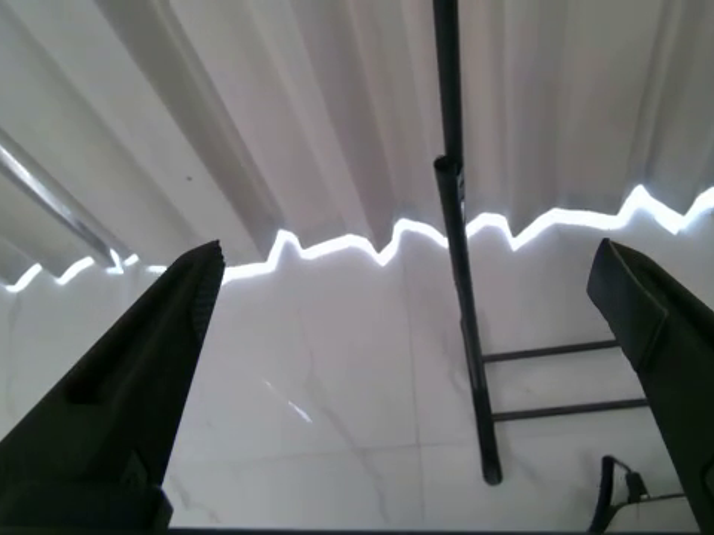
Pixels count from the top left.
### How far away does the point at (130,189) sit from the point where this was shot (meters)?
roughly 1.268m

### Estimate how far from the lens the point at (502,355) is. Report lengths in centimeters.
roughly 116.4cm

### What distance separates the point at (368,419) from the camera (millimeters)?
roughly 1159mm

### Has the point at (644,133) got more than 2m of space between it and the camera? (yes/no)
no

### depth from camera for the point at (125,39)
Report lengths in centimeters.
roughly 92.8cm

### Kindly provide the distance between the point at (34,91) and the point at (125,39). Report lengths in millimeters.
roughly 266mm

